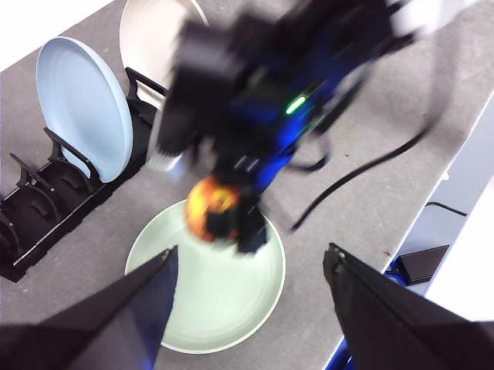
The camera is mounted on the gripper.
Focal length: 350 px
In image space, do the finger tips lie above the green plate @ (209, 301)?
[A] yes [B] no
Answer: A
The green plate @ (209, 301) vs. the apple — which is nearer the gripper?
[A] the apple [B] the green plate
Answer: A
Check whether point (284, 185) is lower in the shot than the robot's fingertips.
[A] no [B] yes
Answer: A
